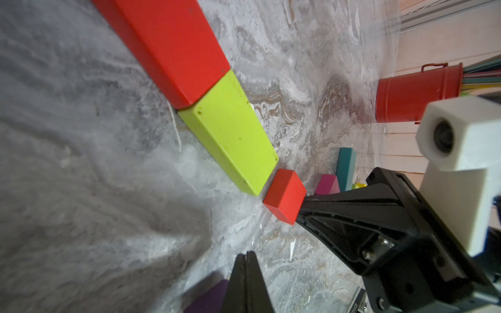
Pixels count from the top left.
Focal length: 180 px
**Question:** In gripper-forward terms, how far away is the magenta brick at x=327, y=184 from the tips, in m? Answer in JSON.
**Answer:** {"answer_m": 0.099}

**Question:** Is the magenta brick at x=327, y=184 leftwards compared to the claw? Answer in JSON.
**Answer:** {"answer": false}

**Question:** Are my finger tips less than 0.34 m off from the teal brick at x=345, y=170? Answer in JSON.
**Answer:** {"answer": true}

